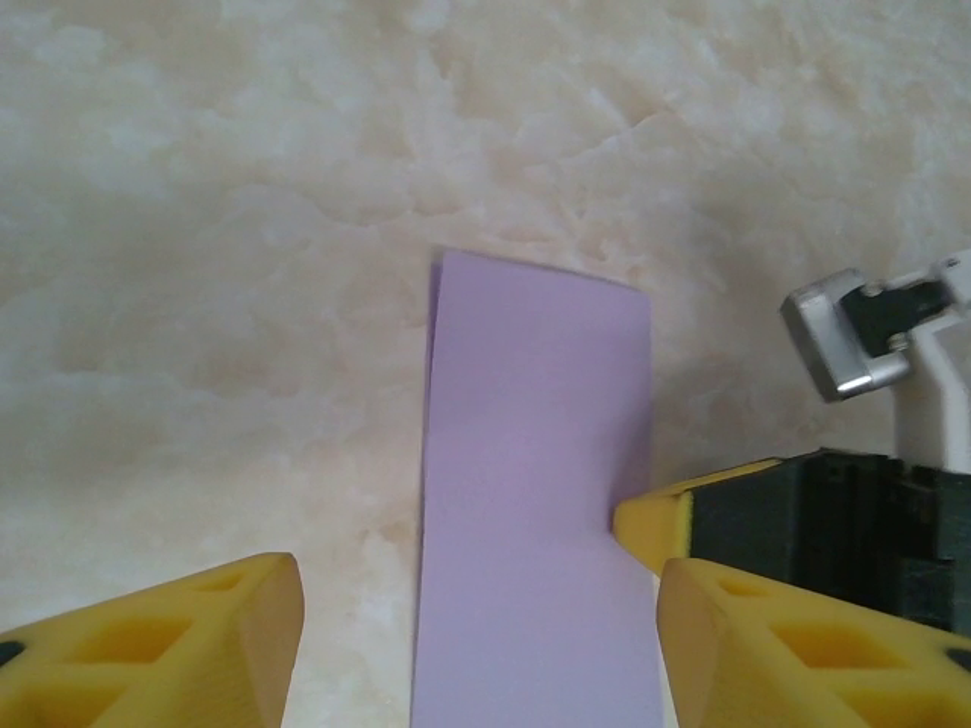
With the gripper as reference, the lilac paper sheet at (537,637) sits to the right.
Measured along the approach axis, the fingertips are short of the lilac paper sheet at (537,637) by 3 in.
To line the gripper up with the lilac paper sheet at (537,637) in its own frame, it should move 1 in to the right and 4 in down.
